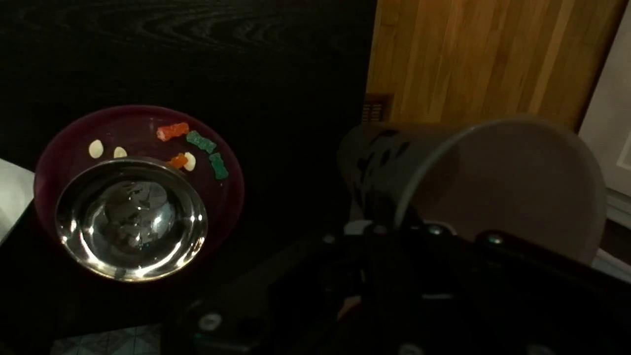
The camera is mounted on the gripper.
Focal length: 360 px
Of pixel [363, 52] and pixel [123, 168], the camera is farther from pixel [363, 52].
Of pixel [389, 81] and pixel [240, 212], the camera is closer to pixel [240, 212].
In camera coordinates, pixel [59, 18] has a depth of 29.2 cm.
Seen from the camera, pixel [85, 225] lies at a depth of 32.0 cm.
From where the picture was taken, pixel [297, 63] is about 37.4 cm away.
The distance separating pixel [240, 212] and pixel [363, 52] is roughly 22.2 cm.
